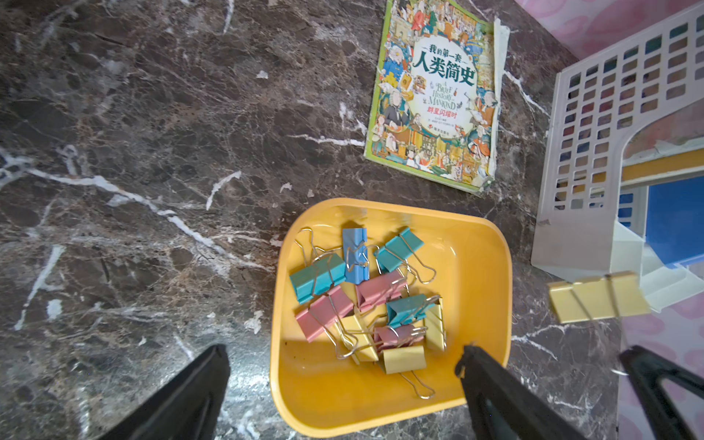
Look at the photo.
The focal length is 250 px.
Query: How far does pixel (204, 52) lie from the point of view of this shot? Answer in a sentence.
Result: Along the camera's viewing axis, pixel (204, 52) is 22 cm out.
Query: In terms of depth, which comes first from the camera: pixel (51, 38) or pixel (620, 30)? Answer in a sentence.
Result: Between pixel (51, 38) and pixel (620, 30), the one that comes first in depth is pixel (51, 38).
Query: How far does pixel (158, 279) lie from the point of view of this shot? Answer in a sentence.
Result: Pixel (158, 279) appears at a camera distance of 20 cm.
